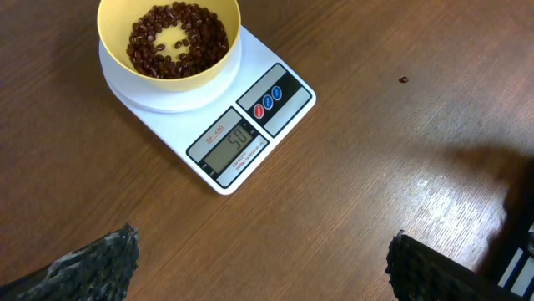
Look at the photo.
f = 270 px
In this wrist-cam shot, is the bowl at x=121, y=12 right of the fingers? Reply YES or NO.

NO.

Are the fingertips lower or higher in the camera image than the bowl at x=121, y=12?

Lower.

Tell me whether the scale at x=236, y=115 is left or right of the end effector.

Left.

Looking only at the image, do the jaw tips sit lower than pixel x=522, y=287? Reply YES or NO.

NO.

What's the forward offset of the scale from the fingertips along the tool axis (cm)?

20.0 cm.

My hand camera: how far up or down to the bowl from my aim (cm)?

Up: 7.7 cm.

